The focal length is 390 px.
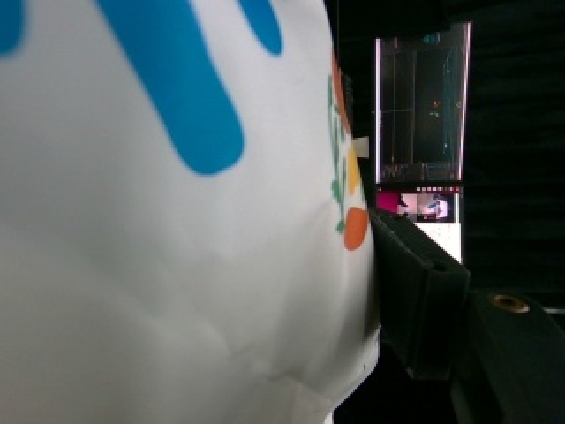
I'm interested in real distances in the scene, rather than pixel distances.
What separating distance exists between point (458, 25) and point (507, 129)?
0.526m

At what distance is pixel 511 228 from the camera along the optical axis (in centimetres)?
193.6

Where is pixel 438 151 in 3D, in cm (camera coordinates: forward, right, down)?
(185.3, 71.9, -28.3)

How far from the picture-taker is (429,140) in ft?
6.033

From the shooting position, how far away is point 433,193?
75.23 inches

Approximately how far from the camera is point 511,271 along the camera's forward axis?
198.2 centimetres

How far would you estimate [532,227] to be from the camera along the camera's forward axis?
75.42 inches

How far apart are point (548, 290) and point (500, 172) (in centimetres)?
63.2

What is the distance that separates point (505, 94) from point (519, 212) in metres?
0.554

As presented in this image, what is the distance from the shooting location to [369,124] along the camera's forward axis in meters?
1.783

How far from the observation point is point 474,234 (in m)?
1.974

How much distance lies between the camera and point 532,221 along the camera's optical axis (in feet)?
6.267

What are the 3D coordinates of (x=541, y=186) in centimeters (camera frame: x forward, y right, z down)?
(186.6, 117.7, -11.8)

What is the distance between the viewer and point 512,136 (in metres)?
1.830

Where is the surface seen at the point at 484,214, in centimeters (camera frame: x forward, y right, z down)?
(194.3, 96.8, 1.3)
